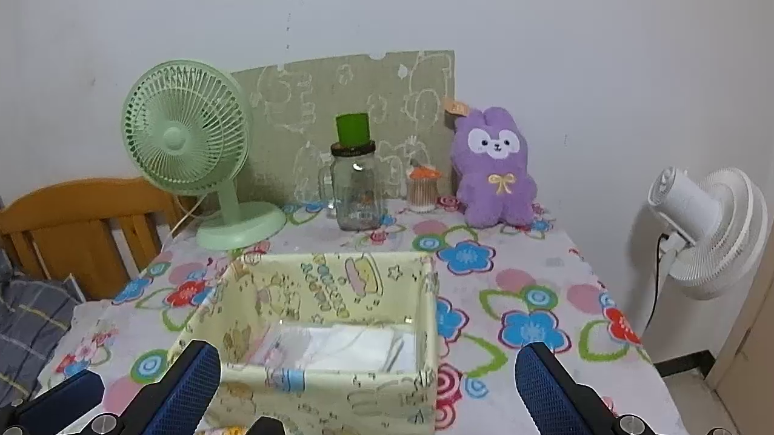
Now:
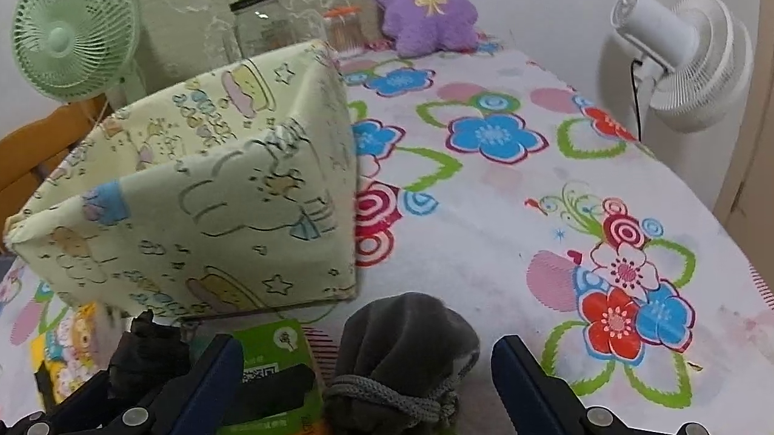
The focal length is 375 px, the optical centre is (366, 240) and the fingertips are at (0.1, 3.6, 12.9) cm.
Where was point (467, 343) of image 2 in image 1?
out of view
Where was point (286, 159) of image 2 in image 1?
[423, 389]
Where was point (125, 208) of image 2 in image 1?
[303, 389]
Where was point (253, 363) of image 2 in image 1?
out of view
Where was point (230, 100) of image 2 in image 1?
[347, 280]
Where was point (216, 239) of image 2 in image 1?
[360, 416]
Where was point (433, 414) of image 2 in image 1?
out of view
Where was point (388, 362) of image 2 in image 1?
out of view
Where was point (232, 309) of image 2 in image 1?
out of view
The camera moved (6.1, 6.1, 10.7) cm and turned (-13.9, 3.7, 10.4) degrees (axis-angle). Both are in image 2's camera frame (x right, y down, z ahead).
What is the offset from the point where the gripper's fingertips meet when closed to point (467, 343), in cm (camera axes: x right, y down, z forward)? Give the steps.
Same point in image 1: out of view, so can't triangulate
Estimated depth ~ 12.8 cm
Right of the camera ~ 3.6 cm
Down from the camera ~ 3.7 cm
From the fingertips = (right, down, depth) - fingertips = (3.6, 3.7, 12.8) - (0.1, 3.6, 12.9) = (3.5, 0.1, -0.1) cm
Would closing now pinch that exact spot? maybe
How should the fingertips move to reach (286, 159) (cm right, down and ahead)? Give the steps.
Same point in image 1: (423, 389)
Lens distortion: too large to triangulate
Estimated depth ~ 13.1 cm
Right of the camera = (x - centre x) * depth / focal length = (286 - 366) * 13.1 / 375 = -2.8 cm
Down from the camera = (y - centre y) * depth / focal length = (159 - 240) * 13.1 / 375 = -2.8 cm
From the fingertips = (right, down, depth) - fingertips = (-2.8, -2.8, 13.1) - (0.1, 3.6, 12.9) = (-2.9, -6.4, 0.2) cm
Would closing now pinch that exact spot? no
